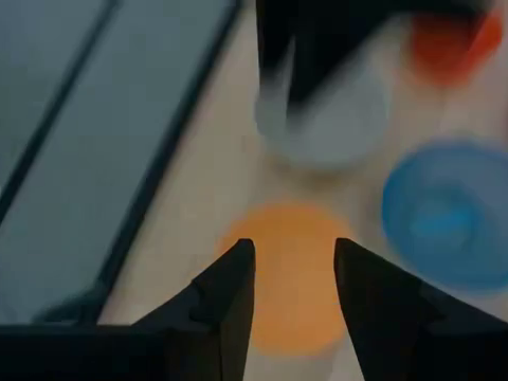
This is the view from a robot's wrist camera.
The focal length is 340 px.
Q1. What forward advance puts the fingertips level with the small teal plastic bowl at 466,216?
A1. 29 centimeters.

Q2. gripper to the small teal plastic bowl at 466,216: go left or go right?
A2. Right.

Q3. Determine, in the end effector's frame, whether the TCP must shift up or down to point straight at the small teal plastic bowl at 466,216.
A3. Down.

